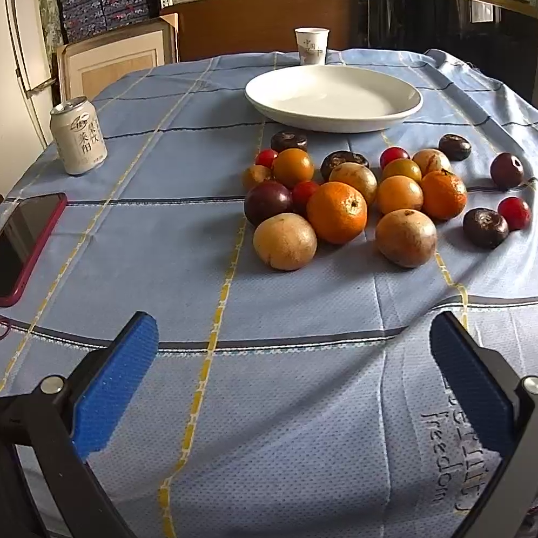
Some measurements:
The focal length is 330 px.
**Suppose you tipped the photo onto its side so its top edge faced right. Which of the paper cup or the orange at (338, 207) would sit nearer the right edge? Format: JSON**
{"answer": "the paper cup"}

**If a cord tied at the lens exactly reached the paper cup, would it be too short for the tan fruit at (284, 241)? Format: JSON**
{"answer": "no"}

